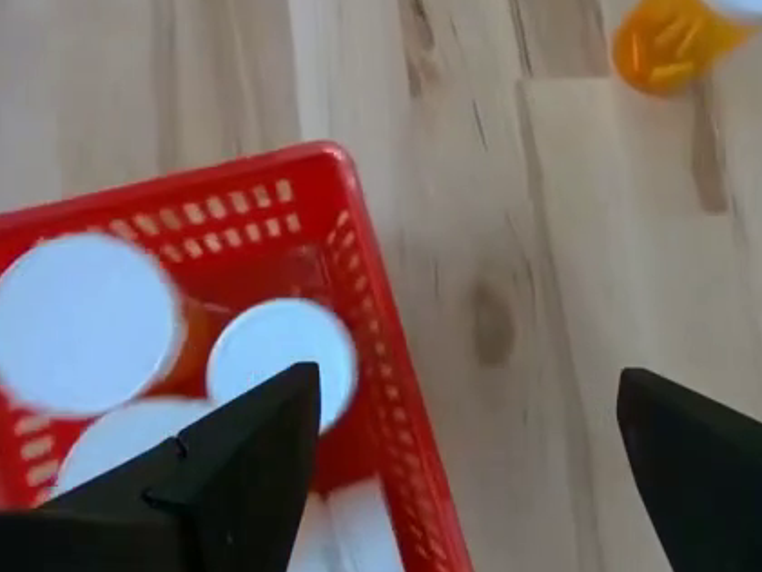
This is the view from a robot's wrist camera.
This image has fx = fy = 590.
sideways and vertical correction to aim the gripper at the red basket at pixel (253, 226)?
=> 6.5 cm left / 1.2 cm up
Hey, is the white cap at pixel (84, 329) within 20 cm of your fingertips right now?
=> yes
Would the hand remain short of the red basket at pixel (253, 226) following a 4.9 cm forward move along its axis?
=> yes
